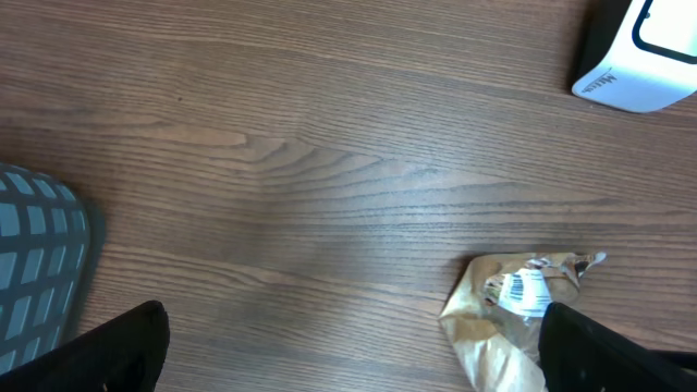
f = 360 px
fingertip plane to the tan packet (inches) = 7
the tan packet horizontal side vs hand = right
